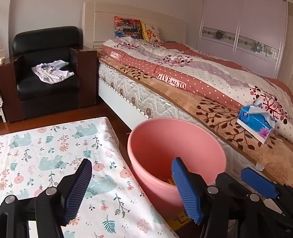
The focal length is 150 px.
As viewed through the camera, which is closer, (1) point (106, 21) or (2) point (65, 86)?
(2) point (65, 86)

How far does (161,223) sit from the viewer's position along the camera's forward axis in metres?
0.196

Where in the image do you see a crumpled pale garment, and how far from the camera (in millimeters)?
(52, 74), 1063 millimeters

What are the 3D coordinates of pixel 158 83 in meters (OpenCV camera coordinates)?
(0.063, -0.181, 0.759)

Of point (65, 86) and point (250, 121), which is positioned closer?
point (250, 121)

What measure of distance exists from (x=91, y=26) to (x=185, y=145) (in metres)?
1.772

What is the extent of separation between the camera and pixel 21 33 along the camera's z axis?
1.059m

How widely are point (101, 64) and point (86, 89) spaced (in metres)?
0.269

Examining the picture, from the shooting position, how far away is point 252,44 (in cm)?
192.7

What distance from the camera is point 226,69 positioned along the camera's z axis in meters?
0.685

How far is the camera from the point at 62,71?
1.135m

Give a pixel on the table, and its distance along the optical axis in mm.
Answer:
[17,152], 254 mm

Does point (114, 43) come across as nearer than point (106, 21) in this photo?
Yes

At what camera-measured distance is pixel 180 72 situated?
70.5 centimetres

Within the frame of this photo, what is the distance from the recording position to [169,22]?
209.4 cm

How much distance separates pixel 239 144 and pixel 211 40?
9.441 ft

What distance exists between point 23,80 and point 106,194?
1262 mm

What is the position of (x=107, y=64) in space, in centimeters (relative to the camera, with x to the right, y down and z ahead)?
(-29.3, -42.3, 111.5)

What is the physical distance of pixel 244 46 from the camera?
2054 millimetres
